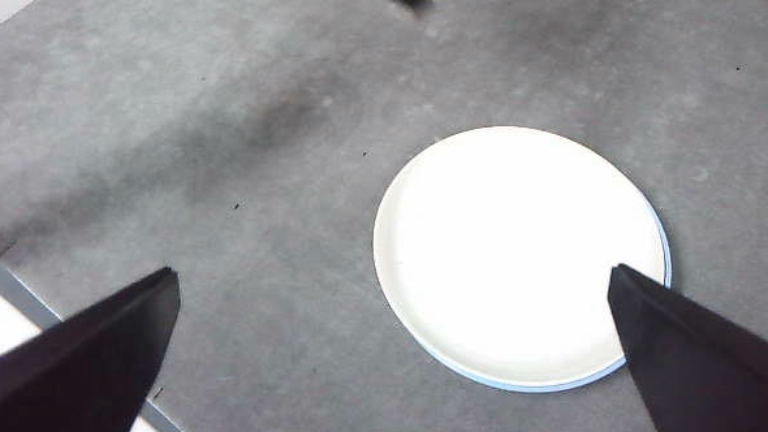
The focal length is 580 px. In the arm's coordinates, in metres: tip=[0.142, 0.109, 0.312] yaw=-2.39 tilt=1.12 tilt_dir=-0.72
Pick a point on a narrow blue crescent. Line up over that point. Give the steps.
Narrow blue crescent: pixel (555, 387)
Where the gripper would land: below the image
Error right in the image: about 0.047 m
Error up in the image: about 0.075 m
Image right, in the arm's axes = (cos(yaw), sin(yaw)) = (cos(-2.39), sin(-2.39)) = (-0.731, -0.683)
Image up, in the arm's axes = (-sin(yaw), cos(yaw)) = (0.683, -0.731)
Move = error right * image right + error up * image up = 0.047 * (-0.731, -0.683) + 0.075 * (0.683, -0.731) = (0.017, -0.087) m
New position = tip + move = (0.142, 0.109) + (0.017, -0.087) = (0.159, 0.022) m
Distance to move = sqrt(0.017^2 + (-0.087)^2) = 0.089 m
Lined up before moving (within 0.02 m)? 0.089 >= 0.02, so no
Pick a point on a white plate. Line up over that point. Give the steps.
White plate: pixel (520, 250)
Where the gripper would land: below the image
Error right in the image: about 0.040 m
Error up in the image: about 0.179 m
Image right, in the arm's axes = (cos(yaw), sin(yaw)) = (cos(-2.39), sin(-2.39)) = (-0.731, -0.683)
Image up, in the arm's axes = (-sin(yaw), cos(yaw)) = (0.683, -0.731)
Move = error right * image right + error up * image up = 0.040 * (-0.731, -0.683) + 0.179 * (0.683, -0.731) = (0.093, -0.158) m
New position = tip + move = (0.142, 0.109) + (0.093, -0.158) = (0.235, -0.049) m
Distance to move = sqrt(0.093^2 + (-0.158)^2) = 0.183 m
Lined up before moving (within 0.02 m)? 0.183 >= 0.02, so no
